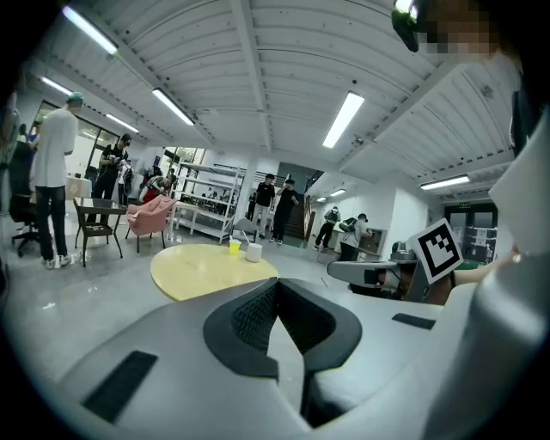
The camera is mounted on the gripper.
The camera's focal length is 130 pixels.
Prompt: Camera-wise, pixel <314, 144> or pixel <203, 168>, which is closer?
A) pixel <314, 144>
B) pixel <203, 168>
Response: A

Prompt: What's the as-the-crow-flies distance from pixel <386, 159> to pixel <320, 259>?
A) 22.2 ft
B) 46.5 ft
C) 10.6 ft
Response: C

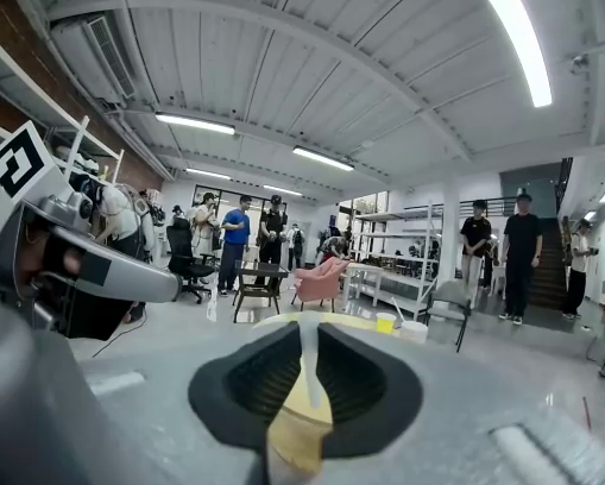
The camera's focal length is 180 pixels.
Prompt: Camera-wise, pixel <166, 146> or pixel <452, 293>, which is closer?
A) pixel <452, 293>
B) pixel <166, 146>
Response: A

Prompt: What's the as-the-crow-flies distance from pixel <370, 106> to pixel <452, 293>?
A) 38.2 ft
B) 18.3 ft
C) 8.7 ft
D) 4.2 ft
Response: C

